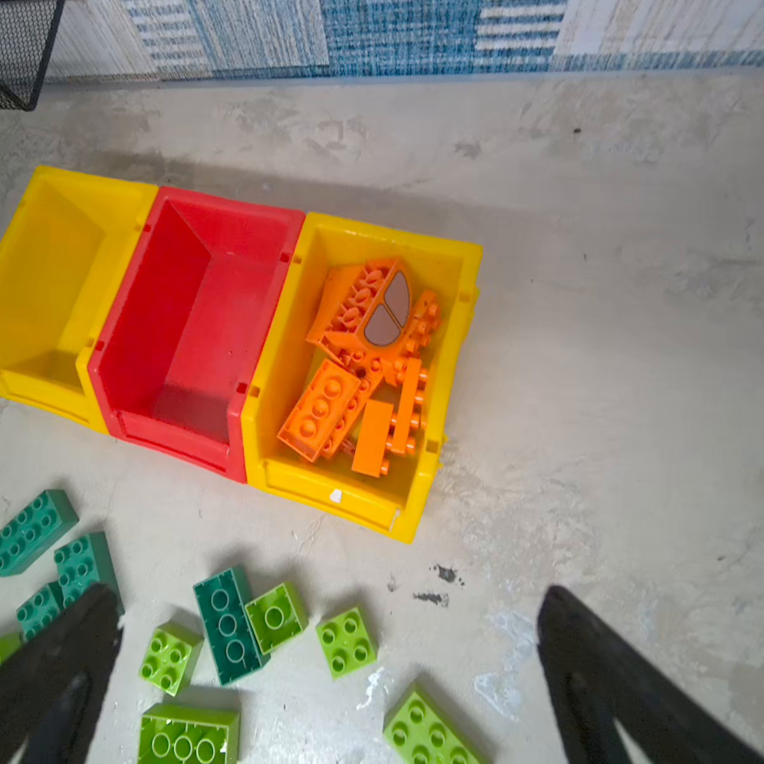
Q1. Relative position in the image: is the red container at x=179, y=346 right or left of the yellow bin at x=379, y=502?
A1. left

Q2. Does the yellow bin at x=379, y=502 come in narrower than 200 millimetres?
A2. Yes.

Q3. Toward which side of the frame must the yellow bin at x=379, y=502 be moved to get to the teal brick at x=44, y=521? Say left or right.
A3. left

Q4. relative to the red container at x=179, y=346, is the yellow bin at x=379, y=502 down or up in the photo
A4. down

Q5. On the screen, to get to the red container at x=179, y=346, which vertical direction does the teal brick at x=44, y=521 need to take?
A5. up

